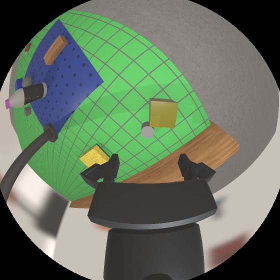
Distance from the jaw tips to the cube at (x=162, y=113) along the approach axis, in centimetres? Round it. 9 cm from the fingertips.
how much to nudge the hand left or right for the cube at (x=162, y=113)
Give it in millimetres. 30 mm right or so.
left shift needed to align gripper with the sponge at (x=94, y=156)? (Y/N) Y
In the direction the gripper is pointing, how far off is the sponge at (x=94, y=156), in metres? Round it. About 0.11 m.
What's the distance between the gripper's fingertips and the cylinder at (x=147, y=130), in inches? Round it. 4 in.
